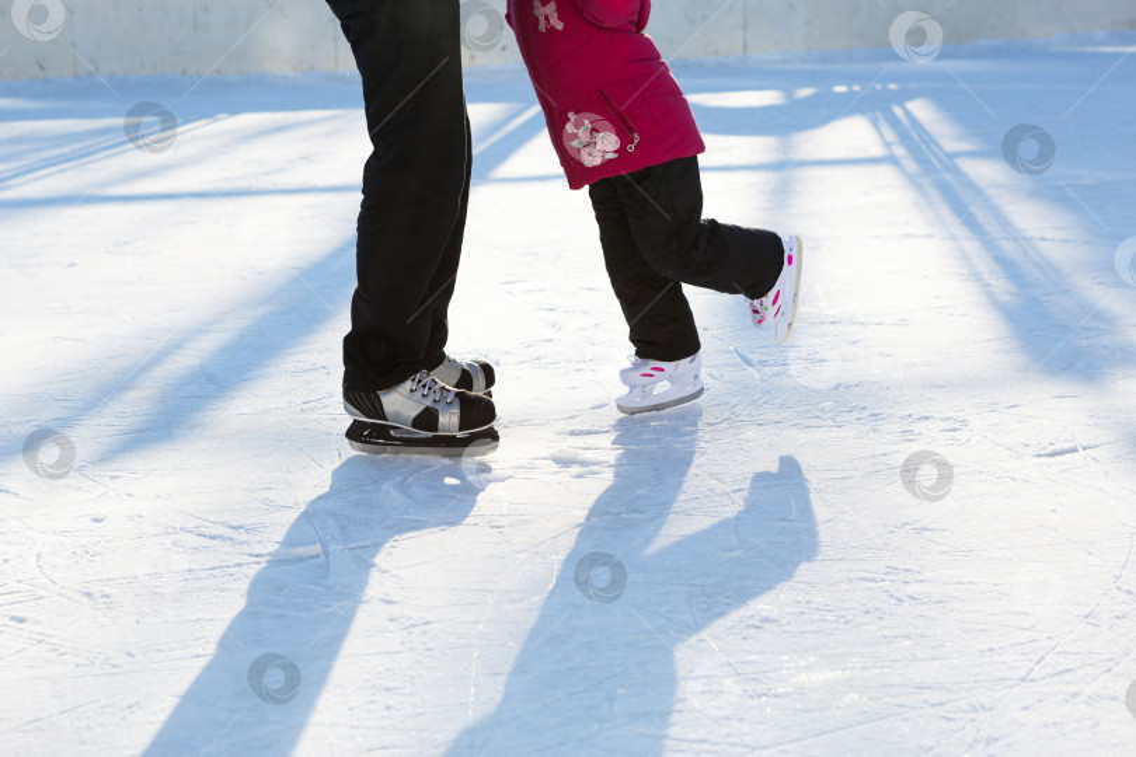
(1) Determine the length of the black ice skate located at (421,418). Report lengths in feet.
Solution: 1.0 feet.
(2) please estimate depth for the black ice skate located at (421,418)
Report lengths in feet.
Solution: 12.2 feet.
